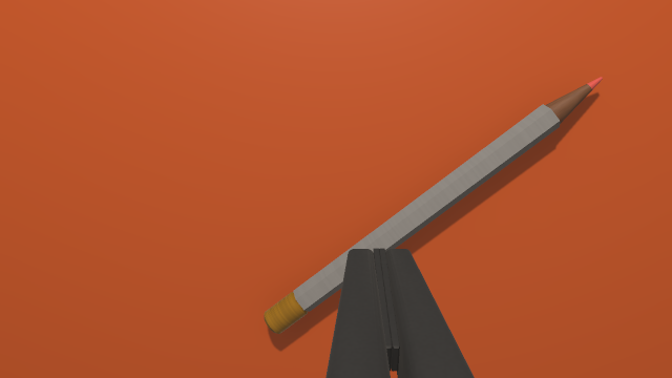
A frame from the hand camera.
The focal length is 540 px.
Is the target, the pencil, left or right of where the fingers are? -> Right.
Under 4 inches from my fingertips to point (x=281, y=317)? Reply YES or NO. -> YES.
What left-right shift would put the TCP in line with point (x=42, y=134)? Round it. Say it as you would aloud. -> Five inches left.
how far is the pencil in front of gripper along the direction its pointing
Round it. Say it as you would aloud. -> Two inches.
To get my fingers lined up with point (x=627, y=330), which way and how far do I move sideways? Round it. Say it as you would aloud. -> Four inches right.
